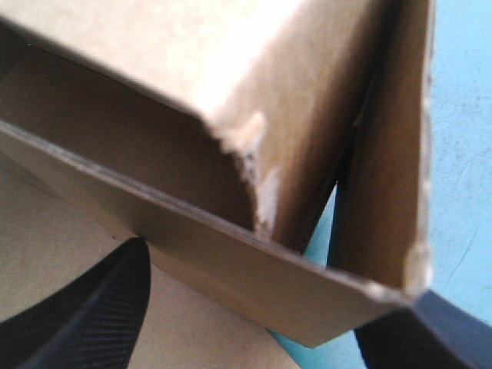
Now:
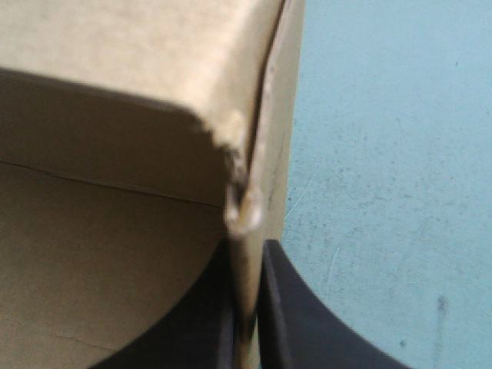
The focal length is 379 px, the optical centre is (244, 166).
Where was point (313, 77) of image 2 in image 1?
[454, 14]
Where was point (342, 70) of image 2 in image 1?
[485, 11]
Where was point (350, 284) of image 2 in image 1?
[479, 194]
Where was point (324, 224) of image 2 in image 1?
[457, 142]
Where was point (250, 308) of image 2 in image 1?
on the gripper
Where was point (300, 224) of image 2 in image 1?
[434, 139]
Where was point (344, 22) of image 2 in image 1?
out of view
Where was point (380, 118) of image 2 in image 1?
out of view
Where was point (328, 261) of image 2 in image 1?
[459, 173]
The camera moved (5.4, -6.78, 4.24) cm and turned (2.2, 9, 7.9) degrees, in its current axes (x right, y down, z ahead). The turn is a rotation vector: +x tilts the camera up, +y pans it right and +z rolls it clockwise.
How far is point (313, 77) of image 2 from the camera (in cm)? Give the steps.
In image 1: (454, 14)
Lens distortion: small
With the camera's turn undone = (454, 14) rotated by (-2.2, -9, -7.9) degrees = (360, 19)
Disparity in y = 19 - 77 = -58 px
Pixels from centre = 19 - 166 = -147 px
Depth = (focal length * move down - pixels from centre * move ahead) / disparity = (379 * (-6.78) - (-147) * 4.24) / (-58) = (-2569.62 - (-623.28)) / (-58) = -1946.34 / (-58) = 33.6 cm
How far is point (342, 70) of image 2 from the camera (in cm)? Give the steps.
In image 1: (485, 11)
Lens distortion: small
With the camera's turn undone = (485, 11) rotated by (-2.2, -9, -7.9) degrees = (386, 14)
Disparity in y = 14 - 70 = -56 px
Pixels from centre = 14 - 166 = -152 px
Depth = (focal length * move down - pixels from centre * move ahead) / disparity = (379 * (-6.78) - (-152) * 4.24) / (-56) = (-2569.62 - (-644.48)) / (-56) = -1925.14 / (-56) = 34.4 cm
